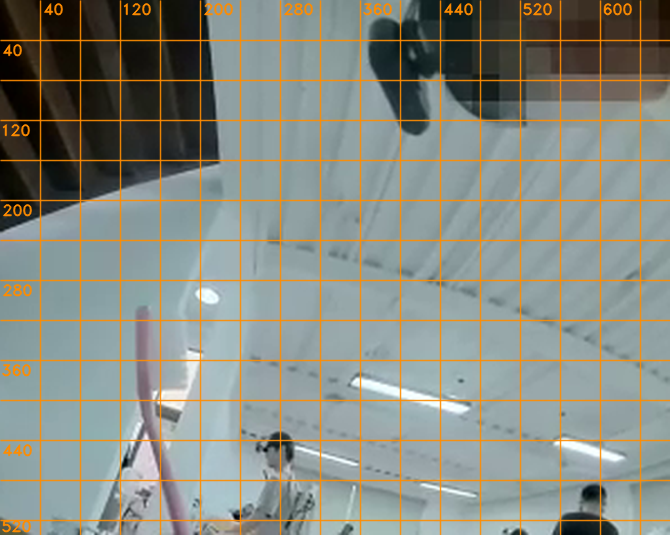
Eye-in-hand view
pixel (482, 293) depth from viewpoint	2.63 m
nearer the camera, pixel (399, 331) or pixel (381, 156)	pixel (381, 156)
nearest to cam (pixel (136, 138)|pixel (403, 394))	pixel (136, 138)
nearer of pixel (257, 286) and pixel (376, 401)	pixel (257, 286)
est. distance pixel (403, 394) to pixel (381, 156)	2.05 m
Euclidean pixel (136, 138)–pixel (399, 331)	2.45 m
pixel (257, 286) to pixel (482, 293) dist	1.64 m
